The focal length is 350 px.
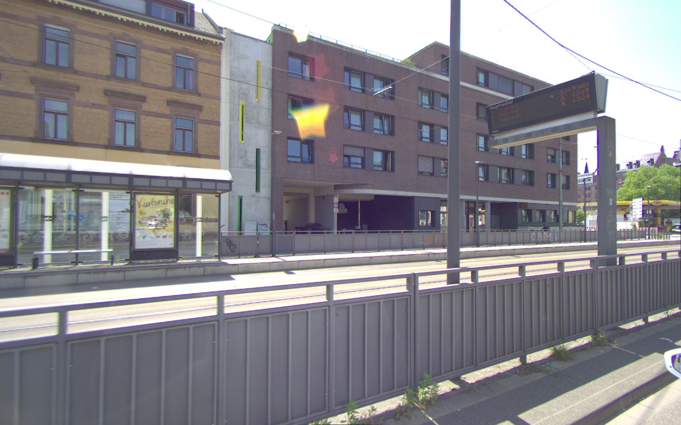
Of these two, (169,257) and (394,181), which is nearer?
(169,257)

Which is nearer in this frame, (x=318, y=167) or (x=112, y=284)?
(x=112, y=284)

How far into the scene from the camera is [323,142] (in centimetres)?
2583

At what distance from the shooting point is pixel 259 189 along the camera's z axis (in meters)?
23.6

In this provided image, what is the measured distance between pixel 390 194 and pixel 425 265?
2048 cm

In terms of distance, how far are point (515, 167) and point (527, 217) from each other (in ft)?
19.1

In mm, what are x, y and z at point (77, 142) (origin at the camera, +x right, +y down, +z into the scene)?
(-14013, -3679, 18407)

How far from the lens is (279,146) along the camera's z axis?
946 inches

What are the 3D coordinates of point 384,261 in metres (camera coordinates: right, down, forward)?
(1.61, 1.76, 13.62)

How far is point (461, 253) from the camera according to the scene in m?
16.2

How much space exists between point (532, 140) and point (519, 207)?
121 feet

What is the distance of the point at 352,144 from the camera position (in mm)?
27215

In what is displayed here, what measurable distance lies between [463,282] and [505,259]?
22.8 feet

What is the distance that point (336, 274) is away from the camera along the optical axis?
10761 millimetres

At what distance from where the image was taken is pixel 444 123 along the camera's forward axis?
3.03 meters

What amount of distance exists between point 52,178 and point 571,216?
50698mm

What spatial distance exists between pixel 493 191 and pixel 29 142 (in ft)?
119

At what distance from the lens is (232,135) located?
22.7 metres

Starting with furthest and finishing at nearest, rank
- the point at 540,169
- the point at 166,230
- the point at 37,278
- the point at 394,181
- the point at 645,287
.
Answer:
the point at 540,169 → the point at 394,181 → the point at 166,230 → the point at 37,278 → the point at 645,287

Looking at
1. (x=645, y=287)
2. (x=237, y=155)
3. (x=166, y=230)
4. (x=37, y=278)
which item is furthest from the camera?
(x=237, y=155)

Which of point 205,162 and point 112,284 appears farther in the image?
point 205,162

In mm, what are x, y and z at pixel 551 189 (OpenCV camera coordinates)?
(24711, -2897, 41460)

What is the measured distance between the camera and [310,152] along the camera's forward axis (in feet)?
84.1
